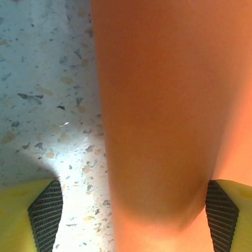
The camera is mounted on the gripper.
**Question:** how much left or right till im lined up with the sheet seen at (199, 49)
Report lengths in cm.
**Answer:** 1.9 cm right

**Question:** I'm the arm. In my wrist camera, how far is the sheet seen at (199, 49) above or below where I'm pointing? Report lengths in cm.
**Answer:** 4.8 cm up

**Question:** How far does the TCP still need to travel forward to reach the level of the sheet seen at (199, 49)? Report lengths in cm.
**Answer:** 0.8 cm

